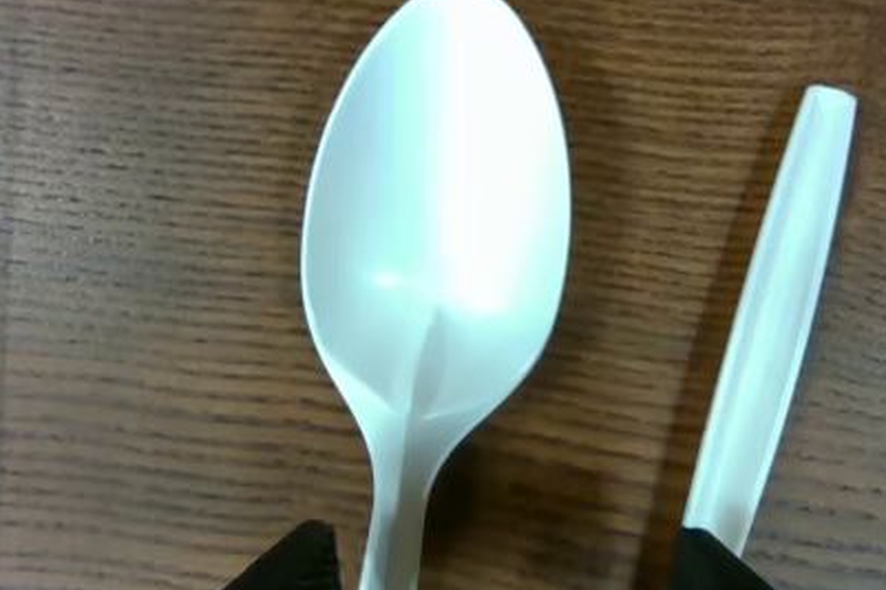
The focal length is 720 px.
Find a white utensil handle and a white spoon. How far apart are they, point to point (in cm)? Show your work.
White utensil handle: pixel (770, 330), depth ≈ 10.8 cm
White spoon: pixel (436, 224), depth ≈ 9.9 cm
Difference across the image ≈ 5.2 cm
Depth difference = 10.8 − 9.9 = 0.9 cm
Straight-line distance = √(difference across the image² + depth difference²) = √(5.2² + 0.9²) = 5.3 cm
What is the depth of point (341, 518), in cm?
11.2
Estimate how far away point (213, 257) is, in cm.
11.1
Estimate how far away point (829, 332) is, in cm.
11.2
